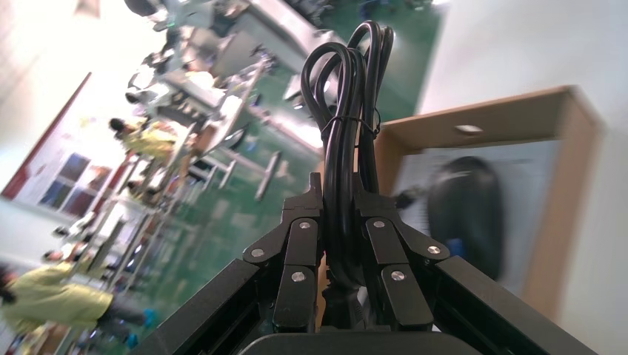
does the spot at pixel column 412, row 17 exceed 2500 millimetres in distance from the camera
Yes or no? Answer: No
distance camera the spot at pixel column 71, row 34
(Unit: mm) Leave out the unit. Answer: 5582
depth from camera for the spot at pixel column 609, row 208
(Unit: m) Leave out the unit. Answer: 0.181
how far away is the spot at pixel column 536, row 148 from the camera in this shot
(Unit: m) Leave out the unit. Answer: 0.227
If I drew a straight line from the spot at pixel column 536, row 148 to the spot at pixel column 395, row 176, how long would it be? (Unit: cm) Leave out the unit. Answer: 12.3
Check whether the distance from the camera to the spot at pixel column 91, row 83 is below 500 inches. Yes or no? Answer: Yes
